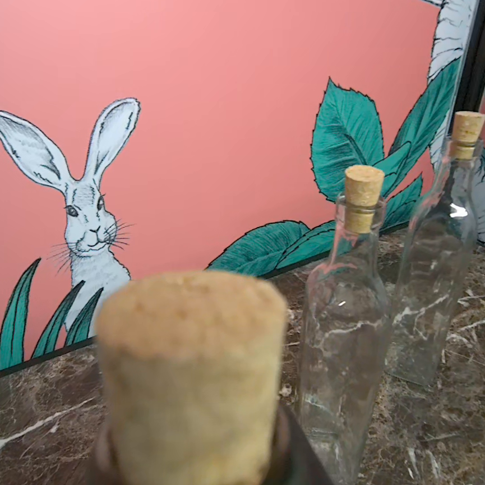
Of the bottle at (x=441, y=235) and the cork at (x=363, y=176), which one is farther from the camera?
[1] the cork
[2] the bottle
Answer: [2]
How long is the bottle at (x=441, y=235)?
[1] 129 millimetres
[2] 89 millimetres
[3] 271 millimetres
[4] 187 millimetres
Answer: [3]
